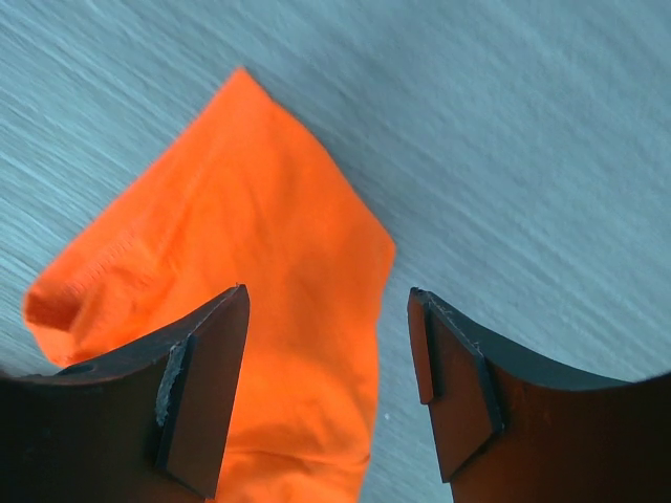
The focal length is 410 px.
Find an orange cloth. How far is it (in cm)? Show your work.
Pixel: (245, 203)
Edge pixels: (125, 193), (372, 431)
Size in pixels = √((372 − 125)² + (431 − 193)²) = 343 px
True size ≈ 16.5 cm
Depth = focal length × true size ÷ size in pixels = 410 × 16.5 ÷ 343 = 19.7 cm
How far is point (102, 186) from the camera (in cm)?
18.0
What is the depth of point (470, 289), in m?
0.207
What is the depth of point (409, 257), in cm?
20.0
